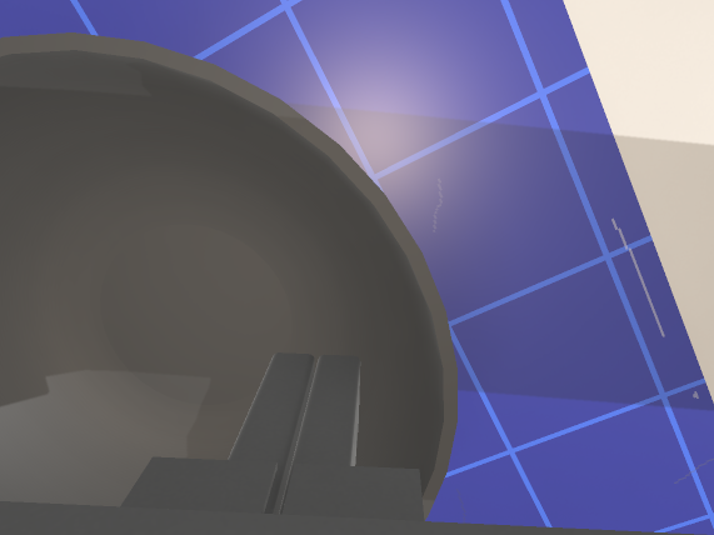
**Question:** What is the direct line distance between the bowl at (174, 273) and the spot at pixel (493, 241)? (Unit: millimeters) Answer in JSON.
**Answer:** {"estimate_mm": 96}

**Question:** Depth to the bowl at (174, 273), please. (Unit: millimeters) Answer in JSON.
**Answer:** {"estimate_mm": 155}

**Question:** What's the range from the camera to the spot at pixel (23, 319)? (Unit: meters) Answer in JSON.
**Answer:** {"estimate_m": 0.157}

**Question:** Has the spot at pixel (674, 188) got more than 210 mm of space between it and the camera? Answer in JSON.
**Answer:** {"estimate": false}

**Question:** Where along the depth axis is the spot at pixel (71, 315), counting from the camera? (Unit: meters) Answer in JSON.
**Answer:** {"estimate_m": 0.161}

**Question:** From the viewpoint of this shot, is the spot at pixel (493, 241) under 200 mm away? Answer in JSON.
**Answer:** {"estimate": true}

